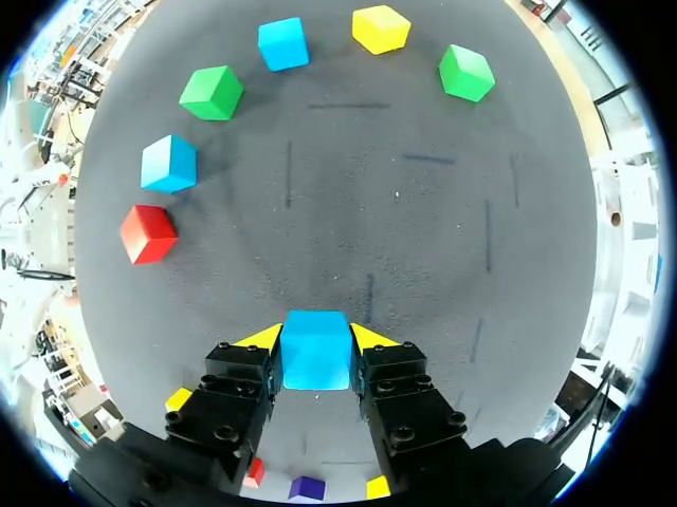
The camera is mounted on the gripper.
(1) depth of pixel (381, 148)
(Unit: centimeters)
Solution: I'd say 12.2 cm.
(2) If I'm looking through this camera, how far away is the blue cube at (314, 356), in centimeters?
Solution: It's 8.5 cm away.
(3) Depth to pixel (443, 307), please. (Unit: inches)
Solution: 4.9 in from the camera.
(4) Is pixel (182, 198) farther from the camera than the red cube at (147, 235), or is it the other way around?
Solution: It would be pixel (182, 198).
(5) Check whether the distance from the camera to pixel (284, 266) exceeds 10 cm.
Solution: yes
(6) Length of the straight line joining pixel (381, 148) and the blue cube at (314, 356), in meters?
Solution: 0.118 m or so.
